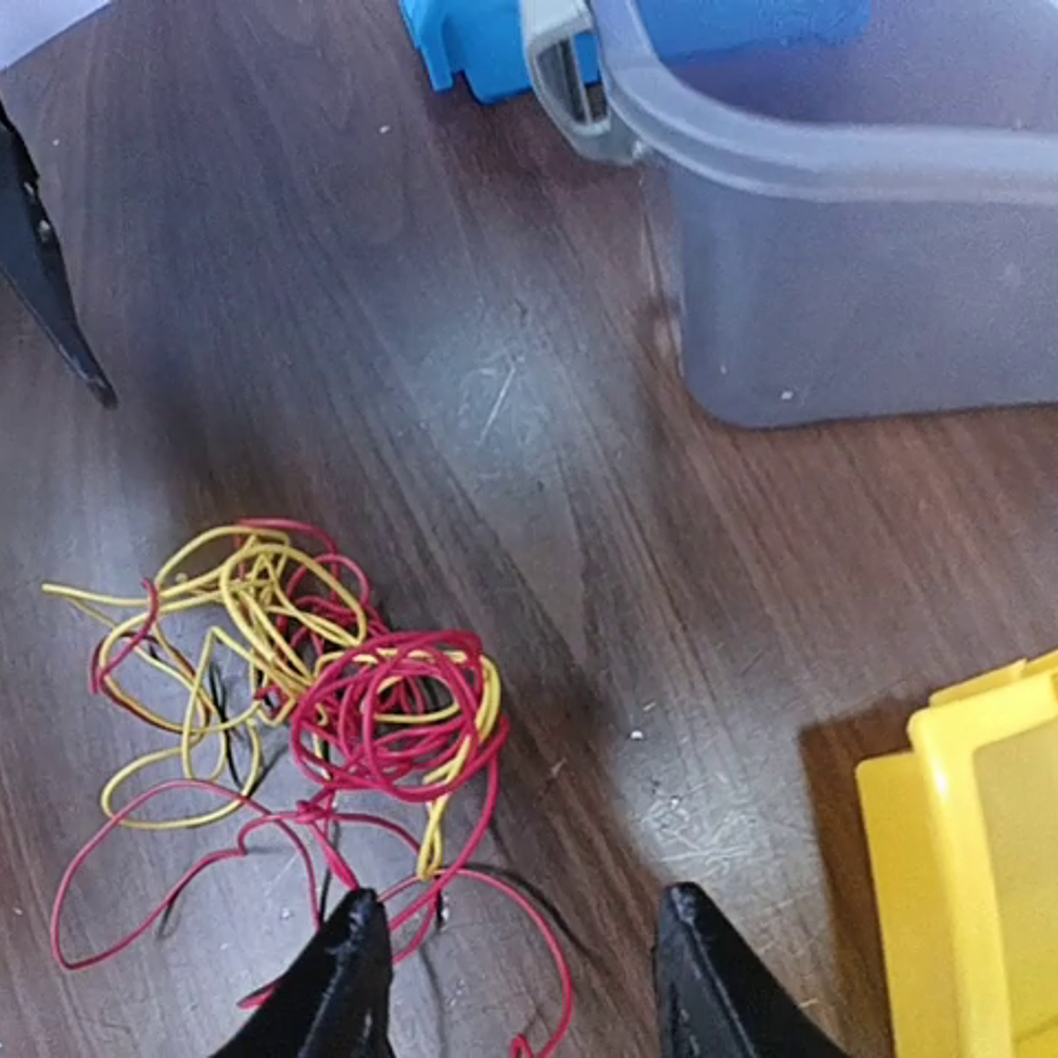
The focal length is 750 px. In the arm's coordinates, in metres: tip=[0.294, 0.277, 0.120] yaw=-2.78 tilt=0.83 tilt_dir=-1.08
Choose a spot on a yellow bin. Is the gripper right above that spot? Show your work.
Yellow bin: pixel (1037, 827)
Spot straight below the gripper: (578, 874)
Offset right in the image ~ 0.138 m
Offset up in the image ~ -0.003 m
Image right, in the arm's axes = (cos(yaw), sin(yaw)) = (cos(-2.78), sin(-2.78)) = (-0.935, -0.354)
Image up, in the arm's axes = (-sin(yaw), cos(yaw)) = (0.354, -0.935)
Move = offset right * image right + offset up * image up = 0.138 * (-0.935, -0.354) + (-0.003) * (0.354, -0.935) = (-0.130, -0.046) m
Target = tip + move = (0.294, 0.277) + (-0.130, -0.046) = (0.164, 0.231) m
Distance to move = sqrt((-0.130)**2 + (-0.046)**2) = 0.138 m
Lined up (within 0.02 m)? 0.138 >= 0.02, so no
